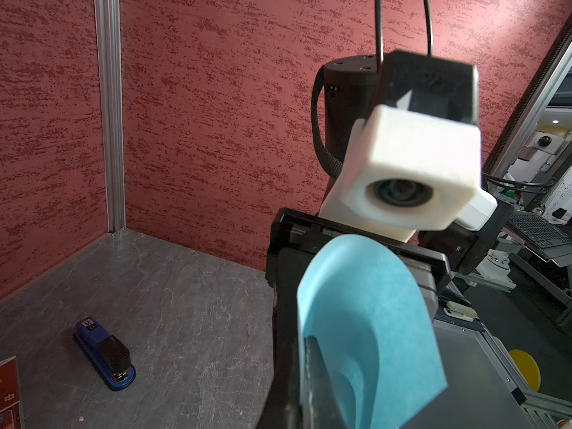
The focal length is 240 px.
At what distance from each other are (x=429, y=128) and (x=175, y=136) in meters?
0.750

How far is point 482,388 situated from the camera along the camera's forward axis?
615mm

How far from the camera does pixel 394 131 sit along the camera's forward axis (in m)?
0.066

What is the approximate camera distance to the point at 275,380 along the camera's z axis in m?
0.073

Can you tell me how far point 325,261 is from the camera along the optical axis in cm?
9.7

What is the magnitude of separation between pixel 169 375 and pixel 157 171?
51.8 cm

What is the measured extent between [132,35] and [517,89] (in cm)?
95.6

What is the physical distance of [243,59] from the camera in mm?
606

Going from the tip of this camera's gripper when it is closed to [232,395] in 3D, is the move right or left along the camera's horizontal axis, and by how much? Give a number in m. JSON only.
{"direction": "left", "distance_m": 0.108}

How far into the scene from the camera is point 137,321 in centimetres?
56.0

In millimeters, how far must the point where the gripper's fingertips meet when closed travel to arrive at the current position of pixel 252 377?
504

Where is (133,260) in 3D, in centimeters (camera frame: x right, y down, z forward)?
(-42.6, 12.2, 71.0)

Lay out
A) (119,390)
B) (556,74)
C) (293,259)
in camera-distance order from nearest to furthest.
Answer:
(293,259), (119,390), (556,74)

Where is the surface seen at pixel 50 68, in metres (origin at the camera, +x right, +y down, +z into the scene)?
(-0.479, -0.280, 0.522)

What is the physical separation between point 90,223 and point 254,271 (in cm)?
48.7

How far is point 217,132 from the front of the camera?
68.2cm

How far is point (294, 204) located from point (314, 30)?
1.371 ft

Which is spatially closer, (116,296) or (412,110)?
(412,110)

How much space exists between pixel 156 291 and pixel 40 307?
0.209 meters

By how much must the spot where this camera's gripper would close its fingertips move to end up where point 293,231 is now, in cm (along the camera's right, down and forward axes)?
(-0.1, -4.0, 5.5)

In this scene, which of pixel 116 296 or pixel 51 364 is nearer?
pixel 51 364

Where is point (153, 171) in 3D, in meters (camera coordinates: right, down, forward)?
(-0.395, -0.122, 0.752)

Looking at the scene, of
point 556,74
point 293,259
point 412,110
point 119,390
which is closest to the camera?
point 412,110

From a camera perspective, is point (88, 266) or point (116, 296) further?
point (88, 266)

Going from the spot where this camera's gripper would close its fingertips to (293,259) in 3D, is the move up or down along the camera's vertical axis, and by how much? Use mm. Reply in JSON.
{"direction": "up", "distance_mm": 27}

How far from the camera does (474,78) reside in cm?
6.9

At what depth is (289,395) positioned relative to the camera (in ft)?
0.217
